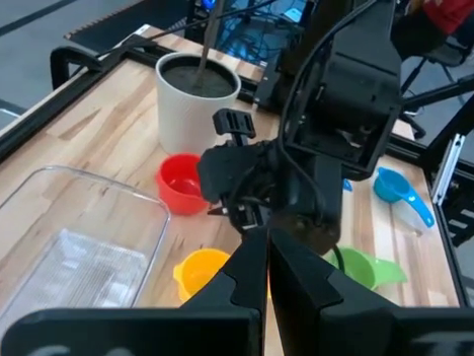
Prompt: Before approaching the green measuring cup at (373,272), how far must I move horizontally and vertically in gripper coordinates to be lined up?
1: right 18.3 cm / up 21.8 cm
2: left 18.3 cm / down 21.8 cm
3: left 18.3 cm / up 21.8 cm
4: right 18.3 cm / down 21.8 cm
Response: 4

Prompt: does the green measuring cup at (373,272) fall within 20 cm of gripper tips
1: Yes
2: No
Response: 2

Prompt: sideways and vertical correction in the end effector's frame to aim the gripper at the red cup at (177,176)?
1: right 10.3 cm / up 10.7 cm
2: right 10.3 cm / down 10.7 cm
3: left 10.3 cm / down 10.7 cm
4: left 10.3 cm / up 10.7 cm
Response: 3

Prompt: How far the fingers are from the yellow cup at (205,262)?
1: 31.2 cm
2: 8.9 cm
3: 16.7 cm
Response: 1

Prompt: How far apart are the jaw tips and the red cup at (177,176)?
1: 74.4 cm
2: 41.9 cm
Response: 2

